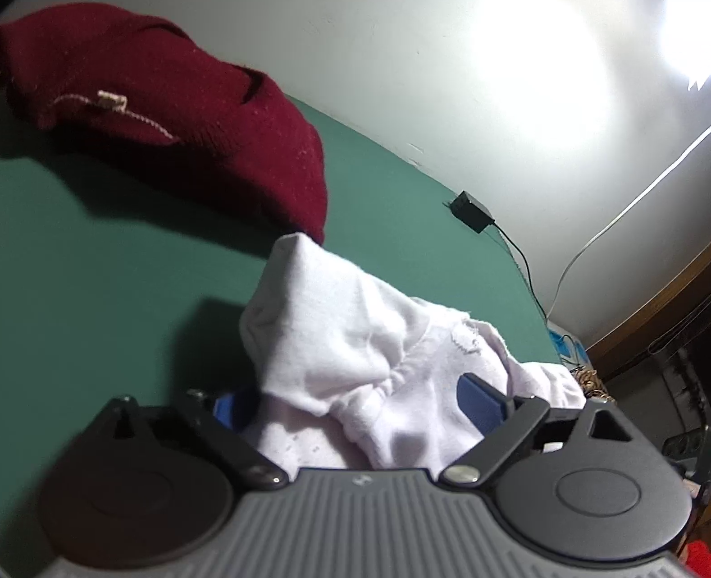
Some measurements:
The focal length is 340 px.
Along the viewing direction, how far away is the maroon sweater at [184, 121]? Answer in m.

0.149 m

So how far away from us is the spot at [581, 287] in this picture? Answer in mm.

904 mm

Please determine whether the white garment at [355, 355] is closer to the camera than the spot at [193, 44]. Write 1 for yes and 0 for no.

1

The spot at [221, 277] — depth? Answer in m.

0.174 m

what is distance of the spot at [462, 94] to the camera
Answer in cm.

50.0 cm

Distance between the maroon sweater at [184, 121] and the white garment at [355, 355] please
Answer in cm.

15.1 cm

